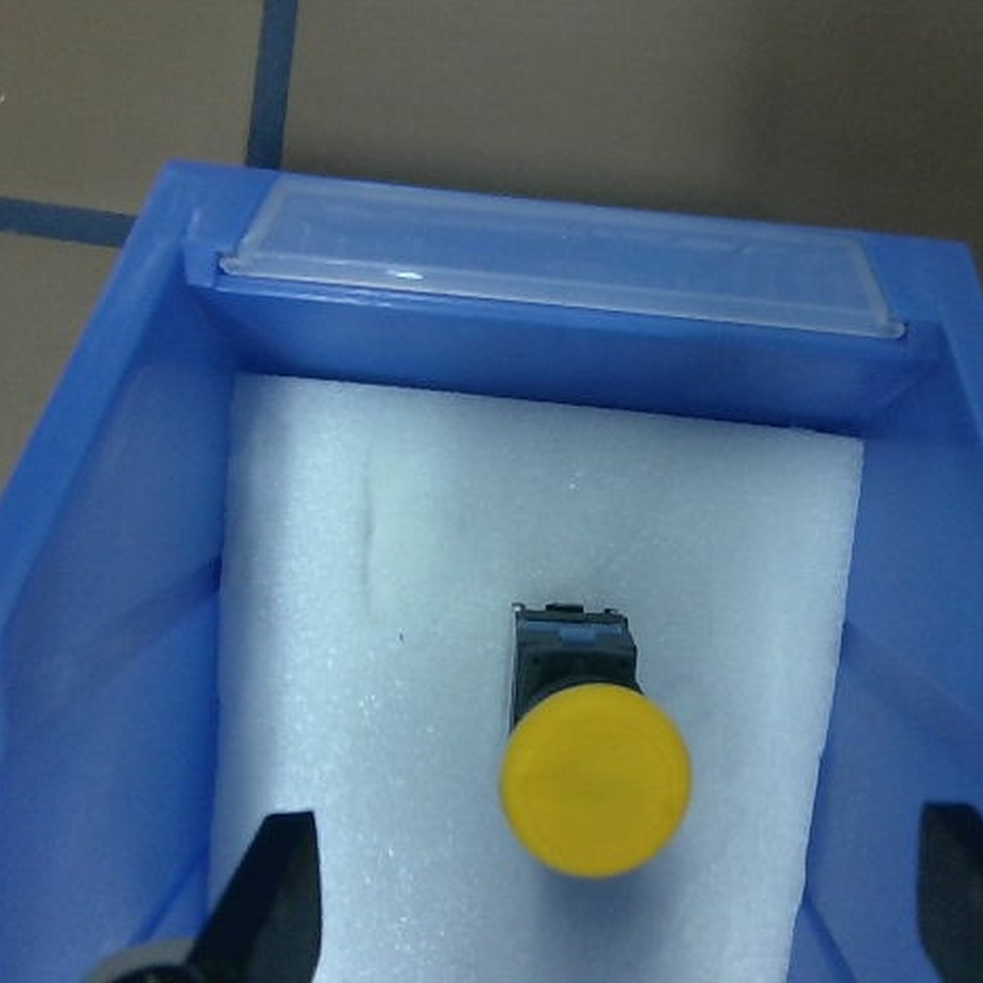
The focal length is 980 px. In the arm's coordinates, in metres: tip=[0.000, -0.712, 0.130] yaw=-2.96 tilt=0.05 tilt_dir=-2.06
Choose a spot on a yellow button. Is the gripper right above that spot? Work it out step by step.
Yellow button: at (597, 776)
Where the gripper would land: (594, 761)
Offset right in the picture ≈ 0.000 m
Offset up in the picture ≈ -0.003 m
Picture right, in the arm's axes = (cos(yaw), sin(yaw)) = (cos(-2.96), sin(-2.96)) = (-0.984, -0.181)
Picture up, in the arm's axes = (-sin(yaw), cos(yaw)) = (0.181, -0.984)
Move = offset right * picture right + offset up * picture up = 0.000 * (-0.984, -0.181) + (-0.003) * (0.181, -0.984) = (-0.001, 0.003) m
Target = tip + move = (0.000, -0.712) + (-0.001, 0.003) = (-0.001, -0.709) m
Distance to move = sqrt((-0.001)^2 + 0.003^2) = 0.003 m
Lined up (within 0.02 m)? 0.003 < 0.02, so yes
